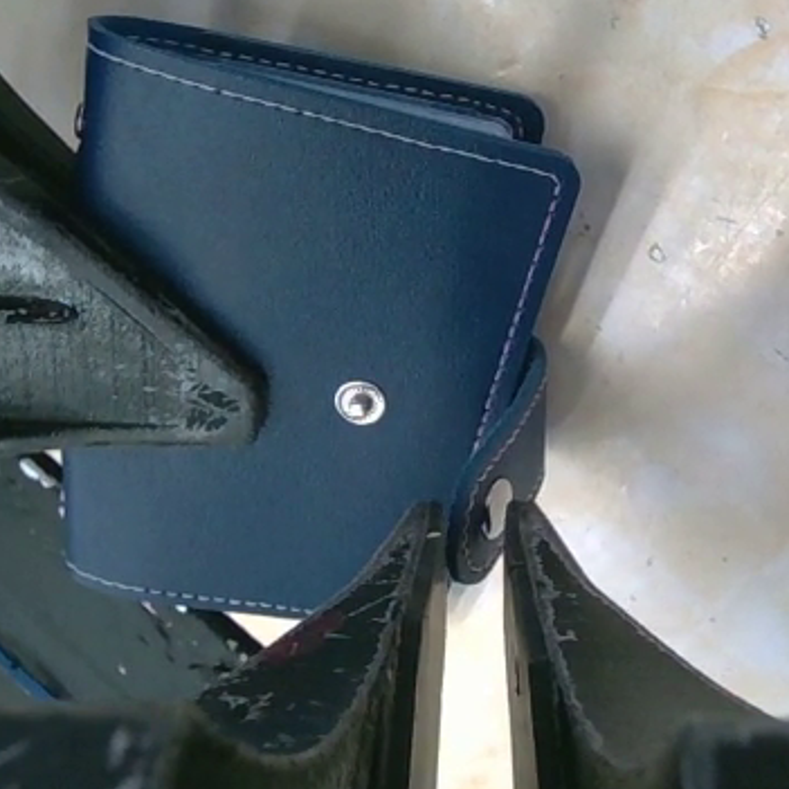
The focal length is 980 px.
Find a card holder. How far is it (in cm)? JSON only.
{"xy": [338, 192], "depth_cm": 15.1}
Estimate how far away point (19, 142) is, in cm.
15.7
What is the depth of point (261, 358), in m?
0.163
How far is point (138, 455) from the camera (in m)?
0.172
